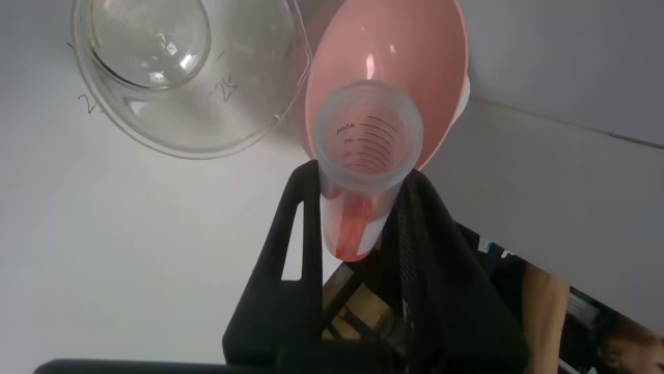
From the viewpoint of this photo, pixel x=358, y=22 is 247 mm away.
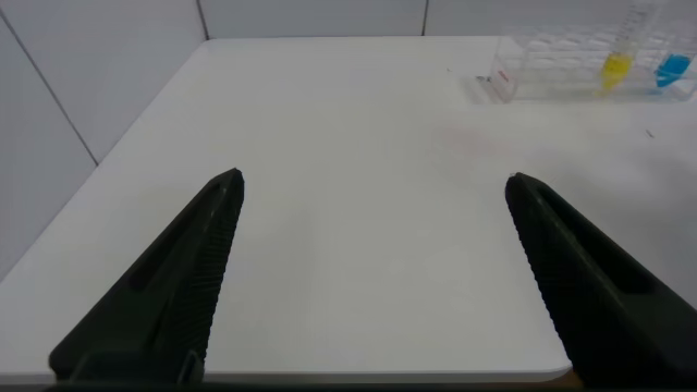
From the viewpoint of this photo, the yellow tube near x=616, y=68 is 433 mm away.
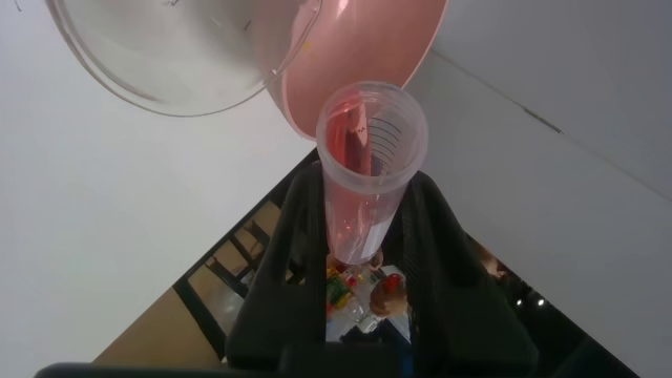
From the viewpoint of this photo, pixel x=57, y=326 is 297 mm away.
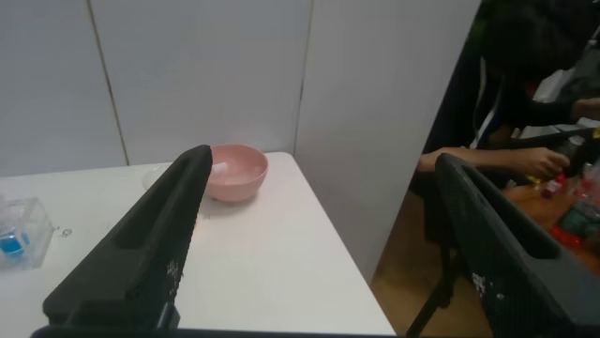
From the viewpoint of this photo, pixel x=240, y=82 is 663 mm away.
